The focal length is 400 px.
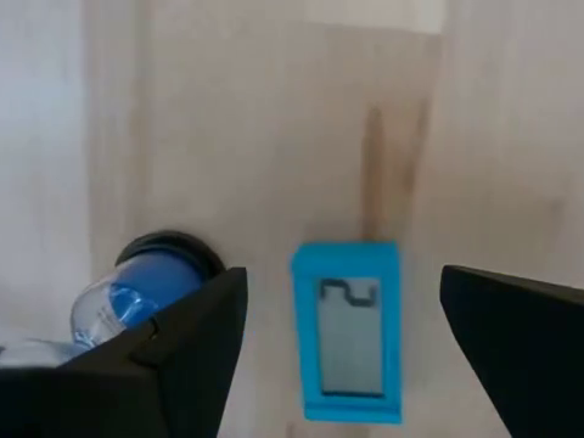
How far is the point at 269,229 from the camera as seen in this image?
139 mm

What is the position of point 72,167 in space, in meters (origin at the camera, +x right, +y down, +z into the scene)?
(-0.080, -0.019, 0.148)

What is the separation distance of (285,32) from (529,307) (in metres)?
0.101

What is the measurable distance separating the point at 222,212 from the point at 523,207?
100 millimetres

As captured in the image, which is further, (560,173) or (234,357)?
(560,173)

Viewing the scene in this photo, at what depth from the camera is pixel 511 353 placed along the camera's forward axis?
74 millimetres

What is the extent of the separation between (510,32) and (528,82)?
15mm

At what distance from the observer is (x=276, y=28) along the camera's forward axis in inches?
4.78

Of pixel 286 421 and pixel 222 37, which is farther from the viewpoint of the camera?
pixel 286 421

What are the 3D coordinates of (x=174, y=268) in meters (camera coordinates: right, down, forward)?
(-0.039, 0.016, 0.133)

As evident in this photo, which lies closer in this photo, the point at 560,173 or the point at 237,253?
the point at 560,173

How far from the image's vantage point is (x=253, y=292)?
0.146 meters

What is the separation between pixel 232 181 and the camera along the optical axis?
0.137 meters

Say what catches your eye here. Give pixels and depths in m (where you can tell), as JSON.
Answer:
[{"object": "grey window", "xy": [348, 329]}, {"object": "black-capped cylinder", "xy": [156, 274], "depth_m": 0.127}]

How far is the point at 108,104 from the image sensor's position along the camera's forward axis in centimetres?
13.9

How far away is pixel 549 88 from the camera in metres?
0.110

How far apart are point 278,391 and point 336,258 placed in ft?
0.216

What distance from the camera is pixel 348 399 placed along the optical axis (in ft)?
0.443
